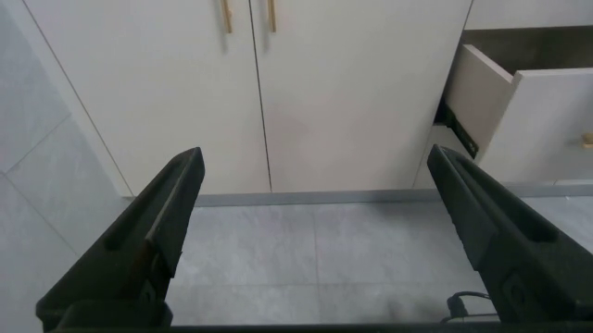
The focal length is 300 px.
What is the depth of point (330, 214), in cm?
96.2
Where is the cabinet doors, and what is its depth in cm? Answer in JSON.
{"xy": [352, 83], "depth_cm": 65.4}
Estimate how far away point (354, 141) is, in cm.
76.7
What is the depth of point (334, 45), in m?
0.596
